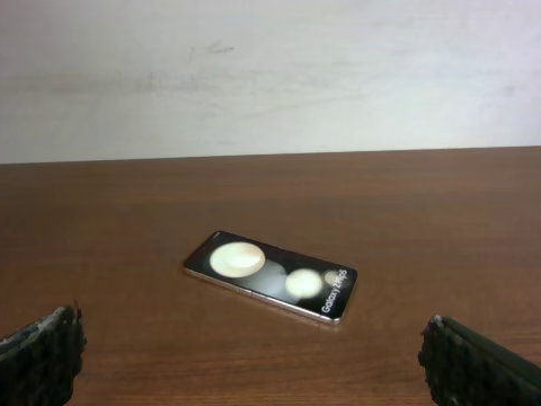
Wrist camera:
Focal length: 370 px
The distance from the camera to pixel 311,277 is 35.2 cm.
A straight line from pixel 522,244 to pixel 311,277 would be 24.0 cm long.
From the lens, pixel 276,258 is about 37.6 cm away.
